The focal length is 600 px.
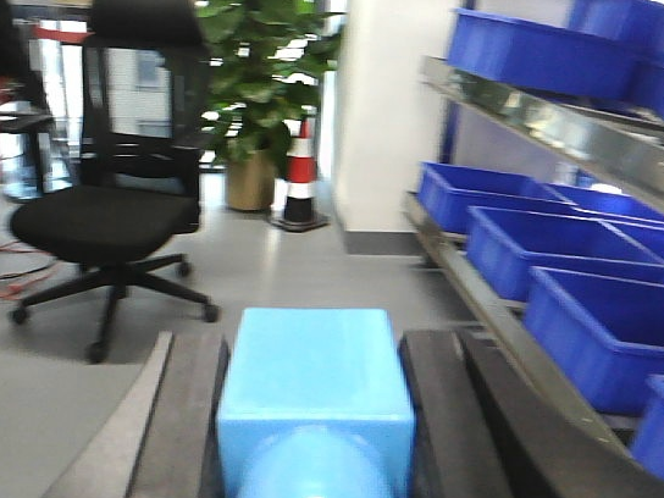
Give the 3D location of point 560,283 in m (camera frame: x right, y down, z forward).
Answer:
(0.544, 0.082, 1.476)

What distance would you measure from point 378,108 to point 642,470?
7.702 feet

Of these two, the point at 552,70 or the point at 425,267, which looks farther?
the point at 425,267

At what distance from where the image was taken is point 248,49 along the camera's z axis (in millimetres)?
2668

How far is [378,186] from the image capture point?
8.147 feet

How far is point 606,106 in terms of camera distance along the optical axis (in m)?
1.759

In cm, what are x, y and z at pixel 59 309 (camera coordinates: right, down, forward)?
(-93.1, 20.6, 206.4)

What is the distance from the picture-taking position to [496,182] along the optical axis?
229.9 centimetres

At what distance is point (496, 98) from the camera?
1.644 metres

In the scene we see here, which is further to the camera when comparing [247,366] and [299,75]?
[299,75]

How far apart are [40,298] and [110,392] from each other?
18.42 inches

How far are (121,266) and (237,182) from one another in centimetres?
102.4

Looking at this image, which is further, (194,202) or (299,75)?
(299,75)

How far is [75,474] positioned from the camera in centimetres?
8.5

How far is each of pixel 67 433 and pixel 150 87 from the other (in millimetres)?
1124

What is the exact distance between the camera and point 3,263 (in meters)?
2.331

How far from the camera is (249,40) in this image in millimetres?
2626

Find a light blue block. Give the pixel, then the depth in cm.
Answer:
[314,383], 9.9 cm

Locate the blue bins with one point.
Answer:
(604, 330)
